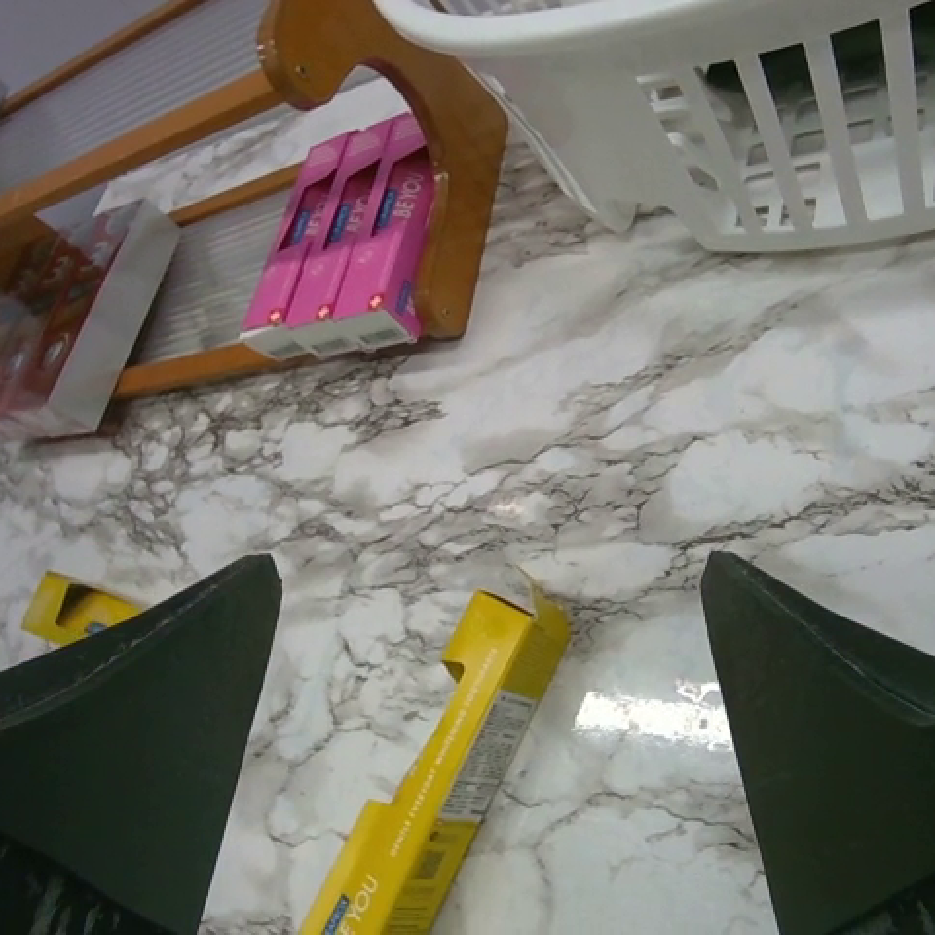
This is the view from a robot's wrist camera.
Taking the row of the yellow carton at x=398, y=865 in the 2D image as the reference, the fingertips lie above it.
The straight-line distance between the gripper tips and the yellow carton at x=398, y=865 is 196 millimetres.
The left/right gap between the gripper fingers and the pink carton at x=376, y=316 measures 67 millimetres to the left.
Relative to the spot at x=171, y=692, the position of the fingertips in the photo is higher.
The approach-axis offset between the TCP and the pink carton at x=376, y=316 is 246 millimetres.
